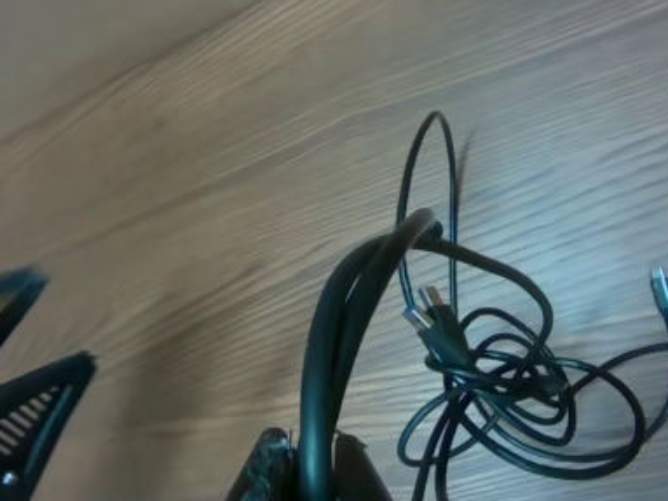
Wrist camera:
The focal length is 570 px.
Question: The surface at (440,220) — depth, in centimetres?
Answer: 45.8

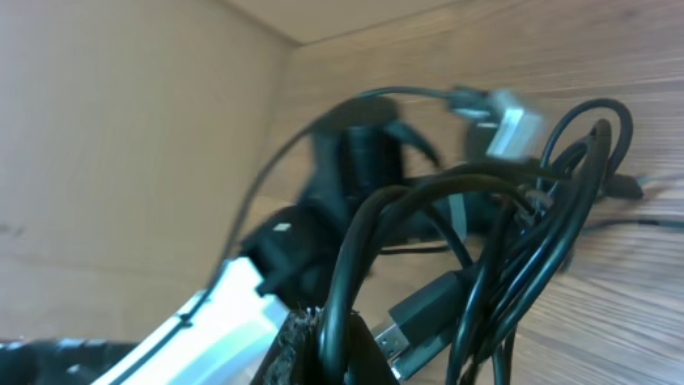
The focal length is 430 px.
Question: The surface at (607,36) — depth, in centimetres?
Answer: 48.3

